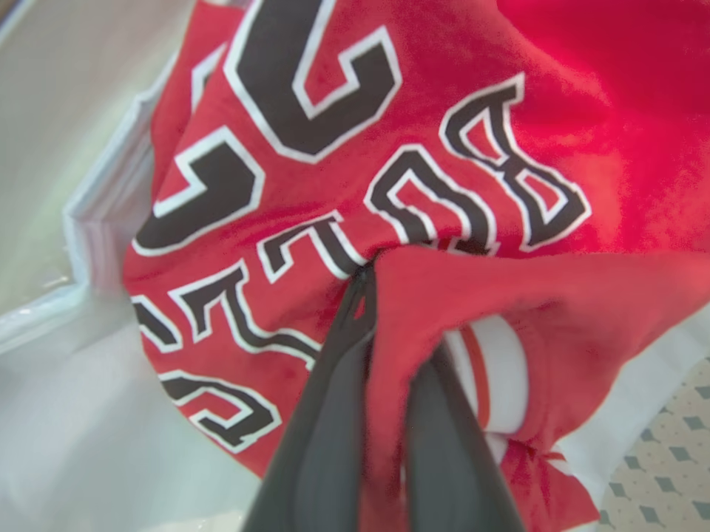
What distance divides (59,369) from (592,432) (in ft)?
0.632

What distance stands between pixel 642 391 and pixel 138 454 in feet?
0.643

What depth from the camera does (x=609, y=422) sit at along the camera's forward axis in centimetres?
14.5

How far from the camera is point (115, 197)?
0.100 metres

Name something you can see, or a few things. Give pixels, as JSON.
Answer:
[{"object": "jersey", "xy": [491, 148]}]

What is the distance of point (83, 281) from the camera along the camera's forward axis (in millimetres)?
100

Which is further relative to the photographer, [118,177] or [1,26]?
[118,177]

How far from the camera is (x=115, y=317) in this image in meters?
0.115

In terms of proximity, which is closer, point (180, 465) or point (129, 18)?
point (129, 18)

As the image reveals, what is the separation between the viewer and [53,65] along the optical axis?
7.5 centimetres

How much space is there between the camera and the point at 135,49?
0.087 m

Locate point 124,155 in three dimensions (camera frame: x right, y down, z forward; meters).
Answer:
(-0.061, -0.029, 0.096)

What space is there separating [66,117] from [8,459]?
0.297 feet

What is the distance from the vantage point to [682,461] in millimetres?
123

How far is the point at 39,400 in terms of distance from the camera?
103 millimetres

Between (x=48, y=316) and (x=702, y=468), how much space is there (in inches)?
8.37

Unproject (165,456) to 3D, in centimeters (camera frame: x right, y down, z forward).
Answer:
(-7.0, 7.0, 13.7)

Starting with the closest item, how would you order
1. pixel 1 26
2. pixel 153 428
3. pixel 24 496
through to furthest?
pixel 1 26
pixel 24 496
pixel 153 428
